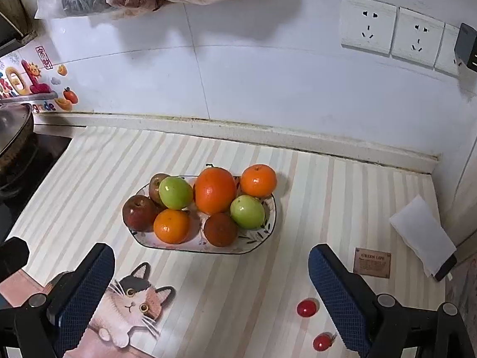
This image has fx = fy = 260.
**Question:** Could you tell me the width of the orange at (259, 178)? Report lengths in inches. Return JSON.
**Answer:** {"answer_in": 2.4}

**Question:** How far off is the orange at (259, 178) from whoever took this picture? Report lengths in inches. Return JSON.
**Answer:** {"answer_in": 16.8}

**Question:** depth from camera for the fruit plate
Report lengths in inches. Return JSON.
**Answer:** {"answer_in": 16.8}

